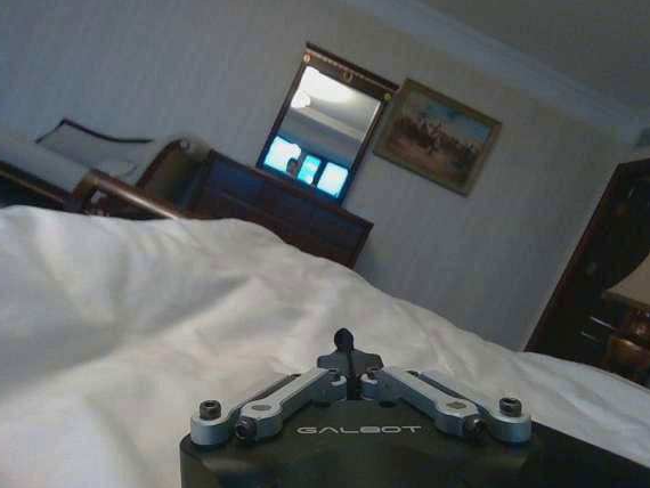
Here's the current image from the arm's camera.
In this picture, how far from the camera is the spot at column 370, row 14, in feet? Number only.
10.9
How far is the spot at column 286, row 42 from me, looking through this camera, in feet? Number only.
10.9
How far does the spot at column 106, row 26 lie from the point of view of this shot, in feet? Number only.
10.7
